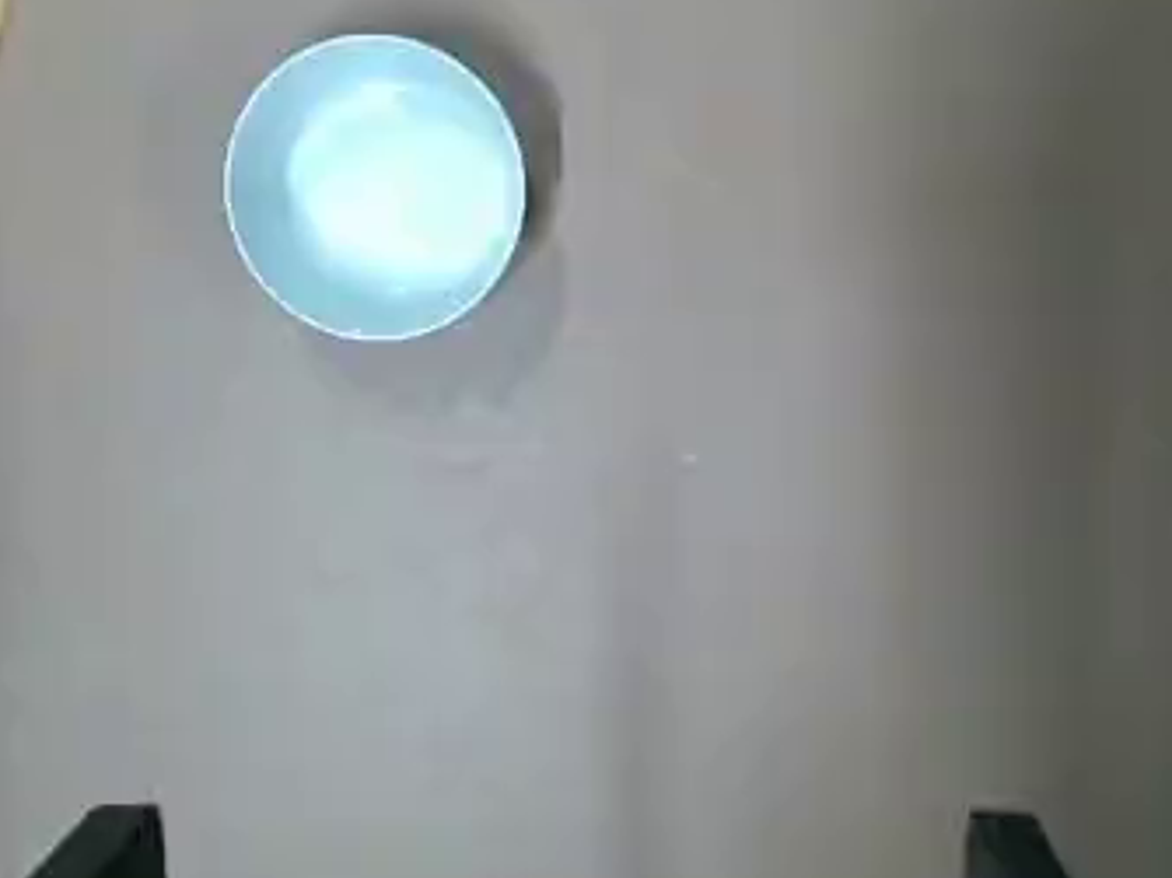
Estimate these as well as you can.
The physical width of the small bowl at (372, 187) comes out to 121 millimetres.
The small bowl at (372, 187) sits 572 millimetres from the camera.
